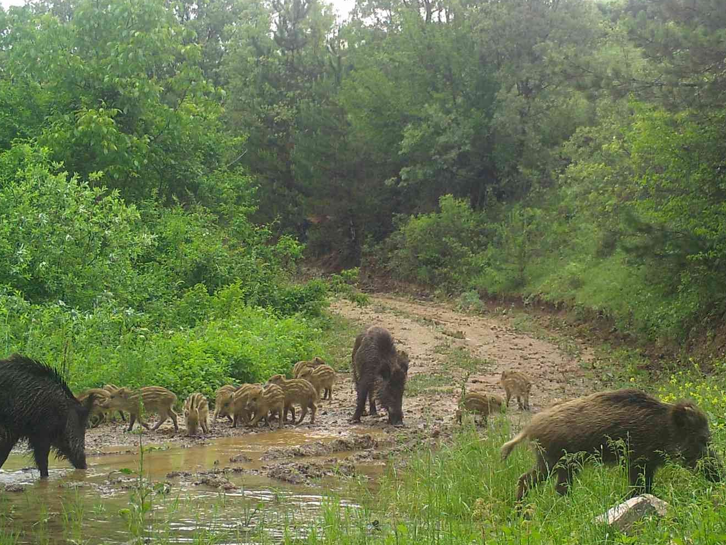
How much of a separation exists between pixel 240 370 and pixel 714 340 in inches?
325

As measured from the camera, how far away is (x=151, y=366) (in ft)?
41.3

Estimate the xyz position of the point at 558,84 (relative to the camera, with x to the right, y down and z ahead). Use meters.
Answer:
(7.40, -7.09, 33.87)

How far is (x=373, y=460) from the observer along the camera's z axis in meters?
9.68

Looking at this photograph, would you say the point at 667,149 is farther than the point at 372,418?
Yes

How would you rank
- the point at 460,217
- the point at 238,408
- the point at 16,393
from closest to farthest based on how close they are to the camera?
1. the point at 16,393
2. the point at 238,408
3. the point at 460,217

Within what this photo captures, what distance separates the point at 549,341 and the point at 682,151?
6579 mm

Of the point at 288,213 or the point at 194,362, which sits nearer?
the point at 194,362

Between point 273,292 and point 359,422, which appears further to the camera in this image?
point 273,292

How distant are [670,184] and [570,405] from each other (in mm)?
10104

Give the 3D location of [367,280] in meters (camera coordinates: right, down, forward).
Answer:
(0.19, 0.34, 38.29)

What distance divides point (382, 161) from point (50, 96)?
1863 cm

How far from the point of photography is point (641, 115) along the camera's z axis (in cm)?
1877

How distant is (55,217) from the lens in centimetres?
1645

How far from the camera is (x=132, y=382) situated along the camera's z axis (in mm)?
12277

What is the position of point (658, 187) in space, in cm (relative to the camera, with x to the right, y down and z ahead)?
(535, -154, 1617)

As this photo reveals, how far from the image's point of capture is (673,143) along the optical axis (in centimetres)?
1585

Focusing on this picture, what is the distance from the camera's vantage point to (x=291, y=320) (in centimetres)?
1747

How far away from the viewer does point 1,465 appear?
868 centimetres

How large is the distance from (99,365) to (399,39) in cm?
2981

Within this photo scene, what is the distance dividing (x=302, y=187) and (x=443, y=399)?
28.6 metres

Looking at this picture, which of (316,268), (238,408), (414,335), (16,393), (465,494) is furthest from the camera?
(316,268)

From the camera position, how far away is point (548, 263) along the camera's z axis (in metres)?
28.7
